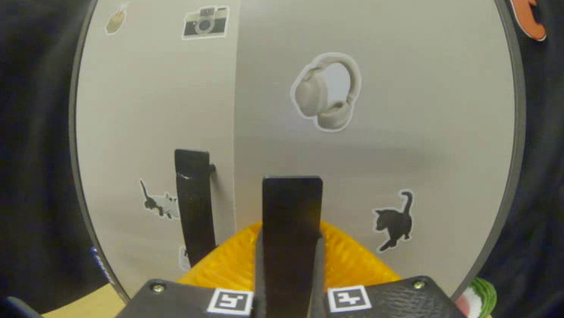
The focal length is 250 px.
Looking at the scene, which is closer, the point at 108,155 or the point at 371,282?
the point at 371,282

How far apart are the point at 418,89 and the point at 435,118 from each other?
0.091 ft

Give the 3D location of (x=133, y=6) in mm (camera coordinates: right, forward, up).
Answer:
(-190, 202, 202)

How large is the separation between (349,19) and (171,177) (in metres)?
0.220

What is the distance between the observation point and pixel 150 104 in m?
0.215

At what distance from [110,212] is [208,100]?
0.223m

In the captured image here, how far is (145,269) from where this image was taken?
0.274m

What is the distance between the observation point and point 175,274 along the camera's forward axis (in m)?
0.261

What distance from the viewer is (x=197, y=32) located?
0.194 metres

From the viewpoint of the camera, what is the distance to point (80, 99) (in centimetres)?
22.9

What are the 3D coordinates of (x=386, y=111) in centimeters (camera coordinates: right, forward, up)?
(7.1, 15.3, 3.5)

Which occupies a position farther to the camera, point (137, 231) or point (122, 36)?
point (137, 231)

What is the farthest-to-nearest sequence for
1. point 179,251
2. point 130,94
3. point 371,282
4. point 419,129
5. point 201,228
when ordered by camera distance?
point 179,251
point 130,94
point 201,228
point 419,129
point 371,282

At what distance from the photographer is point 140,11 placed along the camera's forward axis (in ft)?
0.661

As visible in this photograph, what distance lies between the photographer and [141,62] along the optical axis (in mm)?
210

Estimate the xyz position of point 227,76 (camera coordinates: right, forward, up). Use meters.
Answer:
(-0.048, 0.197, 0.080)

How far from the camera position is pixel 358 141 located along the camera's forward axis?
0.521 feet

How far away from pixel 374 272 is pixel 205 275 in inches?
2.83

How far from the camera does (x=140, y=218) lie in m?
0.246

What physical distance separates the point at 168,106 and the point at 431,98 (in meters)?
0.228

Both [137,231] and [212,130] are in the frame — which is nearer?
[212,130]

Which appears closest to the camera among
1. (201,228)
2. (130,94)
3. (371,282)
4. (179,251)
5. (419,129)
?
(371,282)
